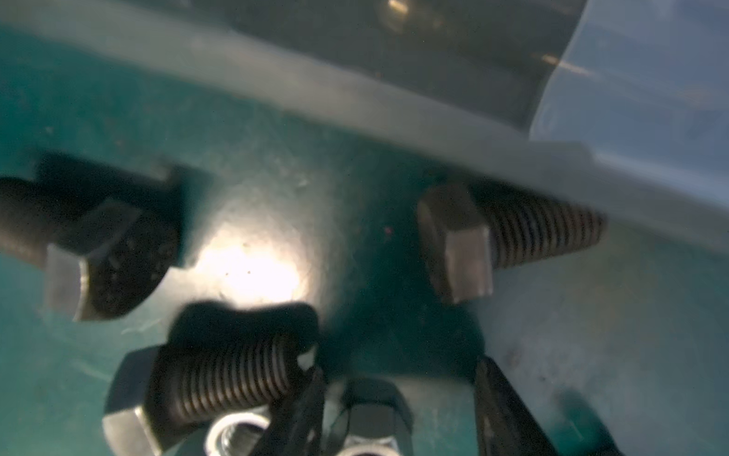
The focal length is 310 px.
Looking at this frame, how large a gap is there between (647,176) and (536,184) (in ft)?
0.093

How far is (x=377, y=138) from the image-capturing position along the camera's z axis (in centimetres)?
7.7

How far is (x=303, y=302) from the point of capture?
0.297 feet

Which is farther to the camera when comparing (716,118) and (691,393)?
(691,393)

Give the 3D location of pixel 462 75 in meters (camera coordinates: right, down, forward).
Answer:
(0.023, -0.034, 0.072)

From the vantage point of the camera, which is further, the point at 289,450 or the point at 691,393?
the point at 691,393

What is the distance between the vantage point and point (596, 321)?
0.285ft

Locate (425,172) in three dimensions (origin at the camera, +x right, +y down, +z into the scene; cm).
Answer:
(1.6, -1.3, 7.9)

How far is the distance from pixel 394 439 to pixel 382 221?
5.8 cm

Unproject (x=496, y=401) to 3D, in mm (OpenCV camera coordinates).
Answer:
(33, 40, 77)

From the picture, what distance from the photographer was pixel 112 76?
0.255 feet

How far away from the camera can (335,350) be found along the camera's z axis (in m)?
0.094

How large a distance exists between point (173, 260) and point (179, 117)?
0.035 metres

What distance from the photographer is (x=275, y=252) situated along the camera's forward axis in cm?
8.7

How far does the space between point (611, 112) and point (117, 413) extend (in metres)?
0.135

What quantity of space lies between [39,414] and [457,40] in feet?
0.527

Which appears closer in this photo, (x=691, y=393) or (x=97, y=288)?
(x=97, y=288)

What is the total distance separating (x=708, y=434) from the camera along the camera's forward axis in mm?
95

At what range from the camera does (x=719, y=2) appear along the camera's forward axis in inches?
2.50

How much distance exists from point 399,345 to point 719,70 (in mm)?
103

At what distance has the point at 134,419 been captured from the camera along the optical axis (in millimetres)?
78
